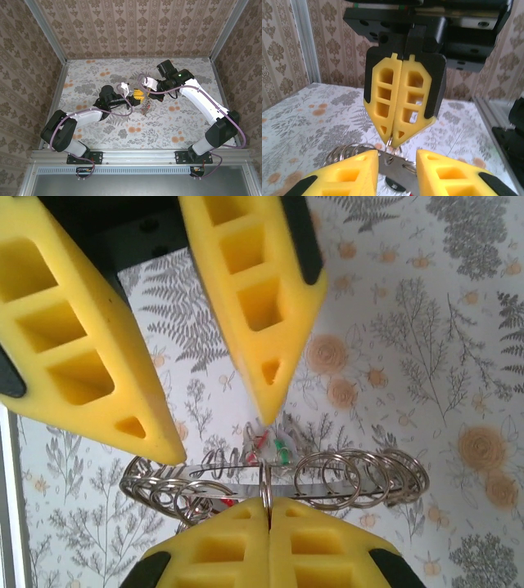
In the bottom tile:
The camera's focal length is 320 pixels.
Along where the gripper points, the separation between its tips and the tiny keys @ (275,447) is 18.2cm.
